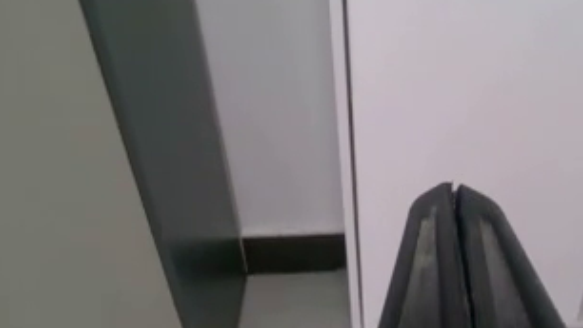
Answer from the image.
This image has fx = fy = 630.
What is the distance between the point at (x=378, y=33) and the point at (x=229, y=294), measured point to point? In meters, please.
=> About 0.433 m apart.
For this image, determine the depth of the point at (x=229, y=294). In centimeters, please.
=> Depth: 76.4 cm.
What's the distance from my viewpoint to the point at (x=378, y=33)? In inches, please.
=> The camera is 17.1 in from the point at (x=378, y=33).
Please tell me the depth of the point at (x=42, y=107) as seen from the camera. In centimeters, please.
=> 49.1 cm or so.
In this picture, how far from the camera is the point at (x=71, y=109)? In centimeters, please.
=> Estimated at 49.1 cm.
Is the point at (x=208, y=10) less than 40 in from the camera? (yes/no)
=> Yes
